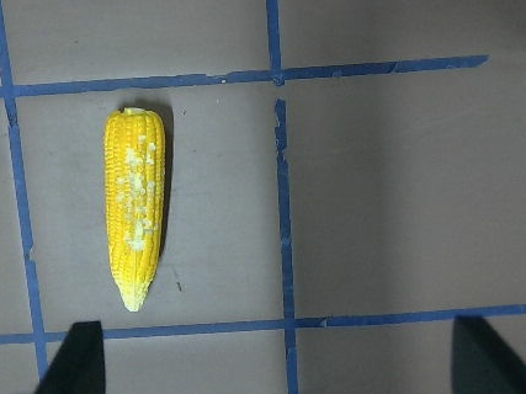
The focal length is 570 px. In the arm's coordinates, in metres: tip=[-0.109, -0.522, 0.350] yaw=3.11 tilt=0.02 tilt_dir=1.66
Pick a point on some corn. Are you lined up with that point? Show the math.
Corn: at (133, 131)
Where the gripper would land: (244, 140)
Error right in the image ≈ -0.092 m
Error up in the image ≈ 0.017 m
Image right, in the arm's axes = (cos(yaw), sin(yaw)) = (cos(3.11), sin(3.11)) = (-1.000, 0.032)
Image up, in the arm's axes = (-sin(yaw), cos(yaw)) = (-0.032, -1.000)
Move = error right × image right + error up × image up = -0.092 × (-1.000, 0.032) + 0.017 × (-0.032, -1.000) = (0.091, -0.020) m
Goal = tip + move = (-0.109, -0.522) + (0.091, -0.020) = (-0.018, -0.542) m
Distance to move = √(0.091² + (-0.020)²) = 0.093 m
Lined up (within 0.02 m)? 0.093 ≥ 0.02, so no
